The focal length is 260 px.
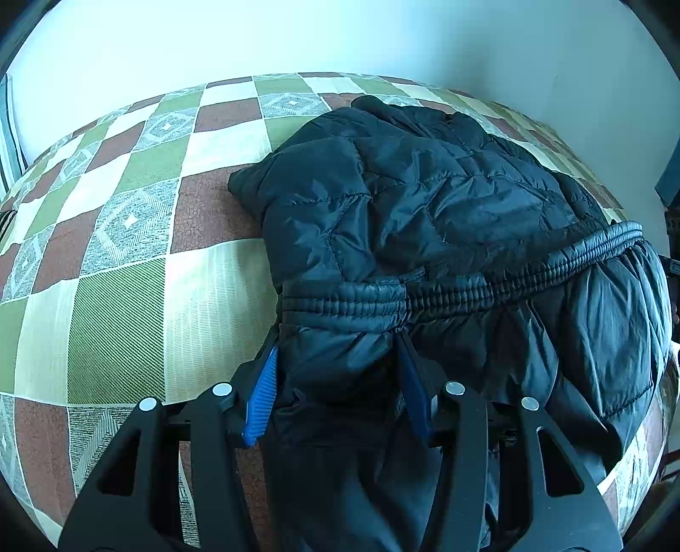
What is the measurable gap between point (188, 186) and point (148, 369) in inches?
6.62

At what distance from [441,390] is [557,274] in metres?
0.090

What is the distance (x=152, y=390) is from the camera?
116 mm

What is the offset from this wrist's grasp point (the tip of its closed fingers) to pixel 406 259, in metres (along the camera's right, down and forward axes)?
(0.038, -0.046, 0.021)

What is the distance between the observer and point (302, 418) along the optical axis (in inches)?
4.29

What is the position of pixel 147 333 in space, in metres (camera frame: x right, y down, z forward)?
(-0.127, 0.037, 0.135)

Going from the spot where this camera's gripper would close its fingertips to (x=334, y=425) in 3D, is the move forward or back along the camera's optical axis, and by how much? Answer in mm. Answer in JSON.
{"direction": "back", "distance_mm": 21}

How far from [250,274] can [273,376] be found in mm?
90

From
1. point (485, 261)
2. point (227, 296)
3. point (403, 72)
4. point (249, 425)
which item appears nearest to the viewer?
point (249, 425)

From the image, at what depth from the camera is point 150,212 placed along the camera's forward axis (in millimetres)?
187

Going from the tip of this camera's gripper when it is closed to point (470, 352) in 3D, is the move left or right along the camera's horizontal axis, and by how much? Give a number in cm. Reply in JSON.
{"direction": "right", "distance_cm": 6.1}

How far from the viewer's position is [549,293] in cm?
10.1

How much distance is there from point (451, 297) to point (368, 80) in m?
0.558

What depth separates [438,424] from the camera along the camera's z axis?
6.3 centimetres

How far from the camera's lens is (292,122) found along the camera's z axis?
288 millimetres

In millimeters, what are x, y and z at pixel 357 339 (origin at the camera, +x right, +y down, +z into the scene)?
(7, 26, 110)

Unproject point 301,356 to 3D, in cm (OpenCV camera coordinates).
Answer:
(-1.6, 3.3, 10.5)

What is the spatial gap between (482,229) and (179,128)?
38.7 cm

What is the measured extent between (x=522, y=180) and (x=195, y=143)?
14.46 inches

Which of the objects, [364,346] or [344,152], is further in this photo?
[344,152]

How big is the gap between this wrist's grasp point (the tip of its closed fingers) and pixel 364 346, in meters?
0.024

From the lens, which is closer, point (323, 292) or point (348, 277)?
point (323, 292)

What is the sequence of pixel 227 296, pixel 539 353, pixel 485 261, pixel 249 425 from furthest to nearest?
pixel 227 296
pixel 485 261
pixel 539 353
pixel 249 425

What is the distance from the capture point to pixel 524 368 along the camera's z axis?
0.305 ft

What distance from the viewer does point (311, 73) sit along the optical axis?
0.451m

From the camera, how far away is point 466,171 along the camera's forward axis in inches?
7.38

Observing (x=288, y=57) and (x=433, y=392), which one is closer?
(x=433, y=392)
